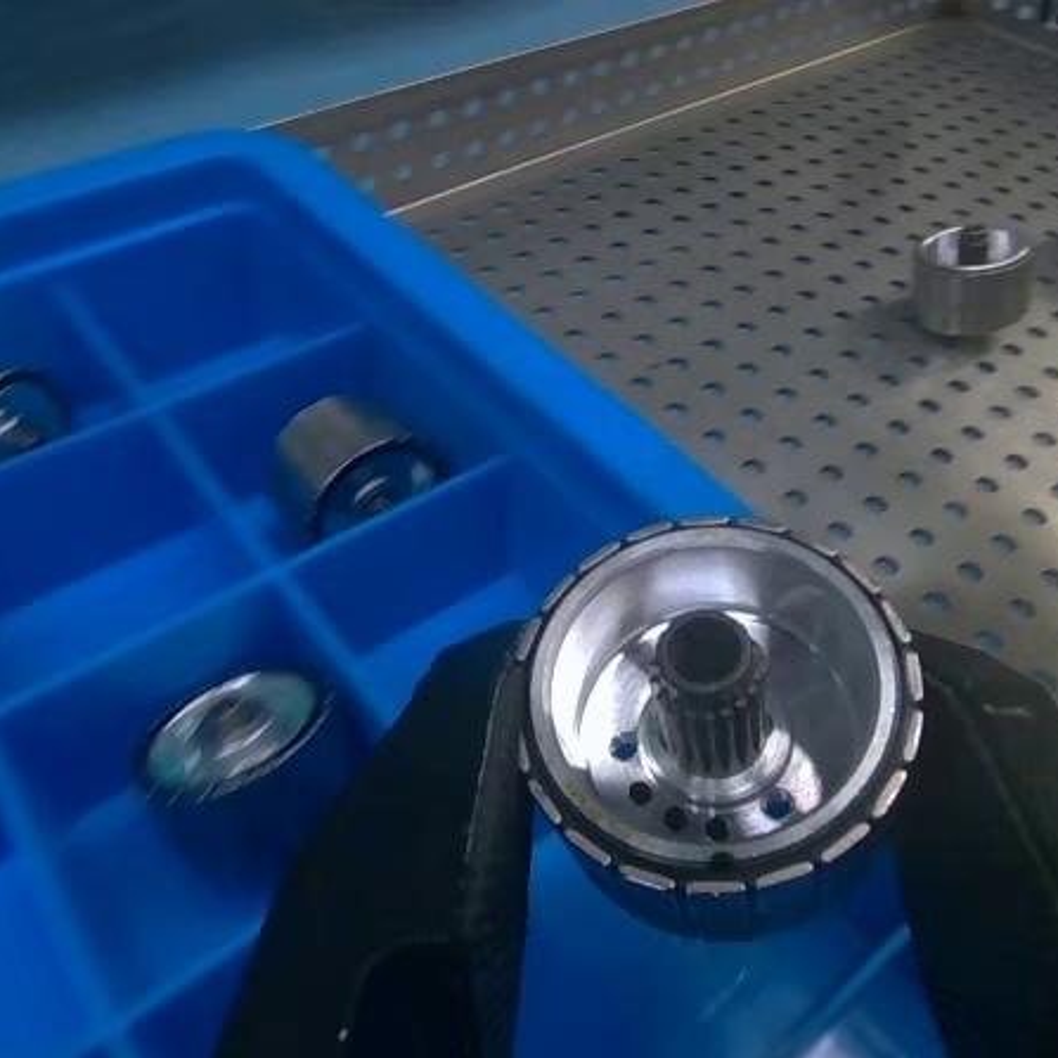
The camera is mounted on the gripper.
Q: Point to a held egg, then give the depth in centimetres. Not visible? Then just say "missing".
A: missing
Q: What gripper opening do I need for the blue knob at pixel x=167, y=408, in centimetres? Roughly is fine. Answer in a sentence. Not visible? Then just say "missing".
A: missing
Q: Before the grasp: does the shiny metal roller at pixel x=718, y=723 fit within a 8 cm grip aperture? Not visible? Then just say "missing".
A: yes
